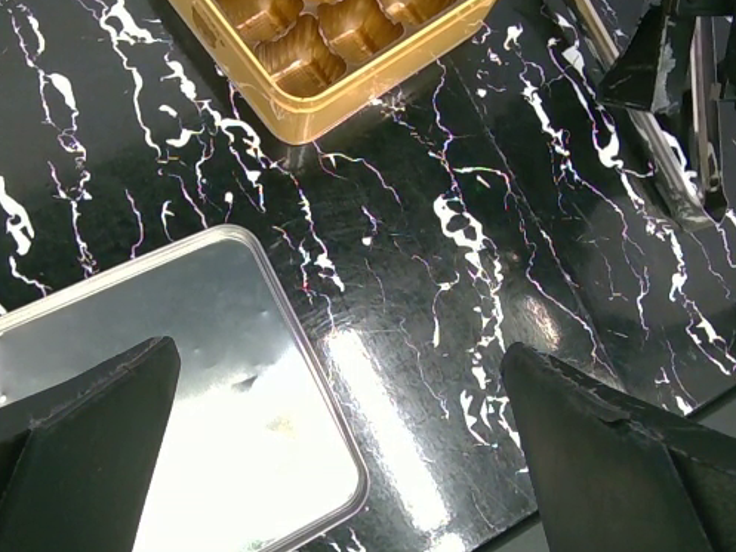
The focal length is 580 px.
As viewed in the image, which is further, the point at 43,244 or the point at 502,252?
the point at 502,252

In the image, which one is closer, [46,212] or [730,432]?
[46,212]

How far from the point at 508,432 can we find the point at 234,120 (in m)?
0.262

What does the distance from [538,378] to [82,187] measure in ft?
1.003

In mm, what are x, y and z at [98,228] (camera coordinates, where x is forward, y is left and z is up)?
(337, 160, 28)

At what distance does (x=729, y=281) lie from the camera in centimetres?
41.2

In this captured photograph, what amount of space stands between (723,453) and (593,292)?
32.8cm

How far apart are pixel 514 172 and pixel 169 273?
235mm

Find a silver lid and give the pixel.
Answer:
(236, 425)

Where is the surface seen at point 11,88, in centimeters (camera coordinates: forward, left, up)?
(34.3, 21.8, 11.5)

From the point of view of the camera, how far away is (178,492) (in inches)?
12.50

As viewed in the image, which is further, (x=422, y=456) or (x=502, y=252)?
(x=502, y=252)

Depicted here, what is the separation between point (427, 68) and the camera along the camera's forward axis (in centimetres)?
39.8

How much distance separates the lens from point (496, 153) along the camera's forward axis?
0.396m

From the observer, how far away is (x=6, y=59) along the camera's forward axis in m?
0.345

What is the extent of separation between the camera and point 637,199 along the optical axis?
41.0cm

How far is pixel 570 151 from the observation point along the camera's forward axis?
0.407 metres

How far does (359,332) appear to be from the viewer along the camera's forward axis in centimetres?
35.5
